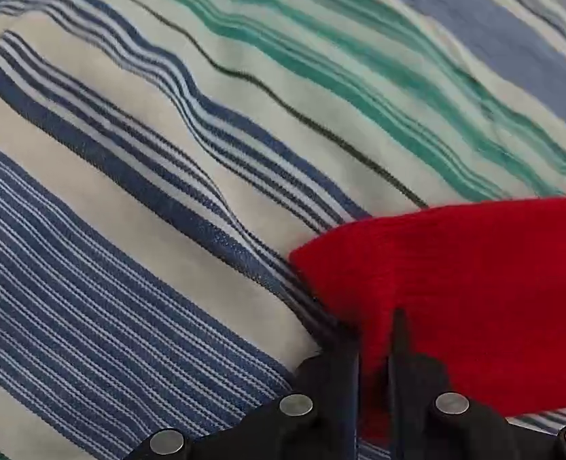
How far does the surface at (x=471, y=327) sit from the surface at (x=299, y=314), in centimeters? It's about 5.1 centimeters.
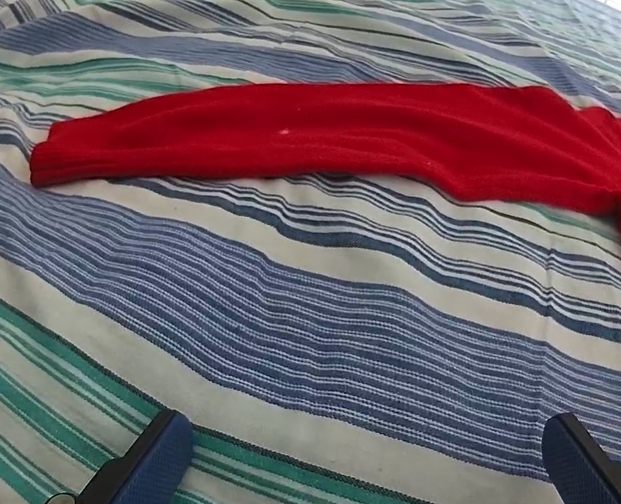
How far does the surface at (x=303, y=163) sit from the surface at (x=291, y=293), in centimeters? It's about 7.3 centimeters.
